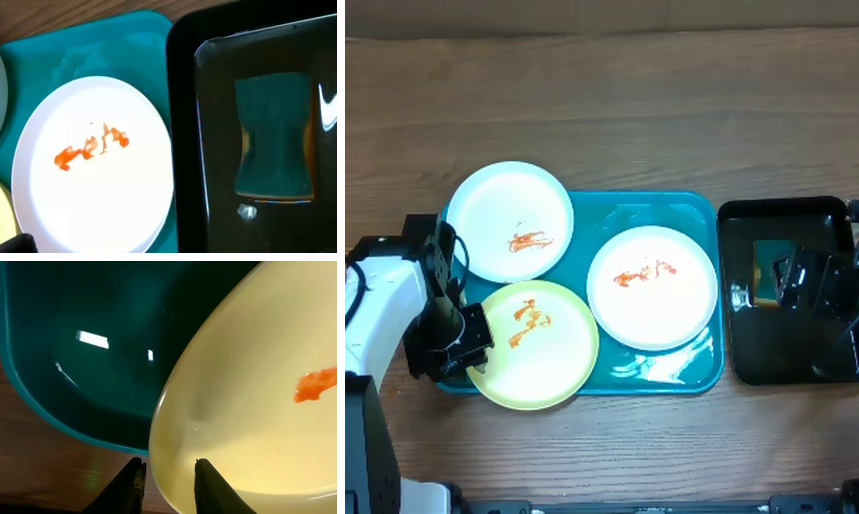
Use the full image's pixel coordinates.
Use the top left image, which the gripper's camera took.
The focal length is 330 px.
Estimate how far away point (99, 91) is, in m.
0.331
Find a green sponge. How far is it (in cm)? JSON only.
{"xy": [275, 138], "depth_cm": 24.6}
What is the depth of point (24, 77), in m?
0.380
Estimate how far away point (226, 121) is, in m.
0.280
